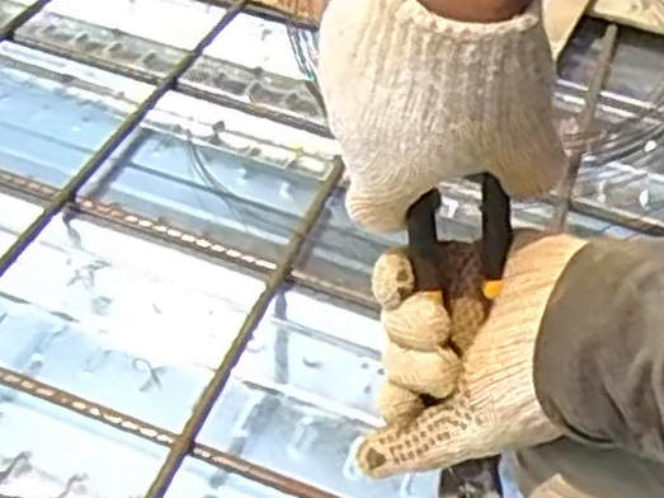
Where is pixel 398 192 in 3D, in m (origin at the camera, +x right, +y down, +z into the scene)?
(0.027, -0.024, 0.401)

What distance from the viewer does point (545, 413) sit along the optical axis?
1.354 feet

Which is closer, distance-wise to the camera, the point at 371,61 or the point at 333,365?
the point at 371,61

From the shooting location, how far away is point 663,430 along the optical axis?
15.19 inches

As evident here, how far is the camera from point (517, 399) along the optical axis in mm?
416

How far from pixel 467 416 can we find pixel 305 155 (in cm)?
42.0

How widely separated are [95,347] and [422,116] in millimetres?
342

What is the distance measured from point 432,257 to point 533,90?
0.114m

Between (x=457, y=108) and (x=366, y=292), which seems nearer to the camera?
(x=457, y=108)

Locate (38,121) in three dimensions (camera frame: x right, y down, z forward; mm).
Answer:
(-221, -96, 721)

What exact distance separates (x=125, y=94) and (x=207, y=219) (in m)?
0.257

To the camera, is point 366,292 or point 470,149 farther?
point 366,292

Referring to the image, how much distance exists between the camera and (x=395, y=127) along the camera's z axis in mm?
377

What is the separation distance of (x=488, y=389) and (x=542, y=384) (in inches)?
1.01

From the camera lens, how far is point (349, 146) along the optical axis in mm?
402

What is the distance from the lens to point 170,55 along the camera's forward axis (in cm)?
89.4

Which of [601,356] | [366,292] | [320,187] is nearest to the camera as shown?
[601,356]

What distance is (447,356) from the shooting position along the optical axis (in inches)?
17.00

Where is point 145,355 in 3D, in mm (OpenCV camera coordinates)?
(-121, 69, 626)

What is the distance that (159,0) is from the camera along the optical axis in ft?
3.018

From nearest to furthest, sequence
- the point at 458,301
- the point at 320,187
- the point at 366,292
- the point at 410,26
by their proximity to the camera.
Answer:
the point at 410,26 → the point at 458,301 → the point at 366,292 → the point at 320,187

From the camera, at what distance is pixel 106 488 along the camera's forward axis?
1.822 ft

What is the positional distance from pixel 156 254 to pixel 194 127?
224 mm
